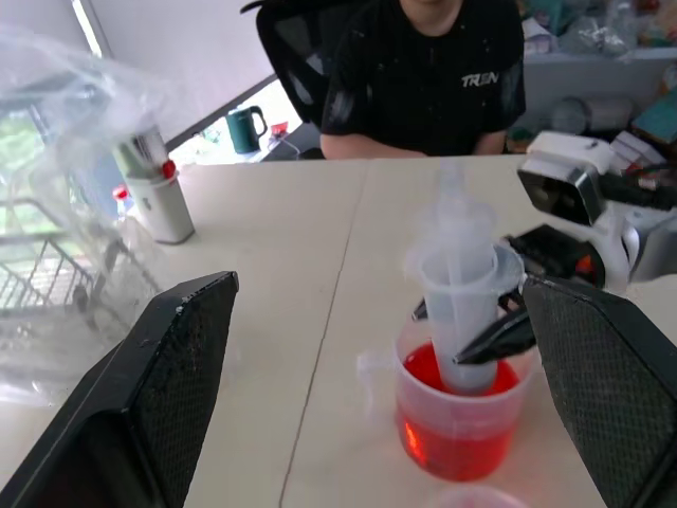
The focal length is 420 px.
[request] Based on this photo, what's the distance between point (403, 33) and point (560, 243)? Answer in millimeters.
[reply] 732 mm
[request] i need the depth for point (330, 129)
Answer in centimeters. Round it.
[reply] 97 cm
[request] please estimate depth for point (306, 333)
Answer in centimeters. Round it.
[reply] 42 cm
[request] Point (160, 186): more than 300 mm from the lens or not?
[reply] yes
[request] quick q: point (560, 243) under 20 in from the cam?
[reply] yes
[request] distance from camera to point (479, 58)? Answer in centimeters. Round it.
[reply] 86 cm
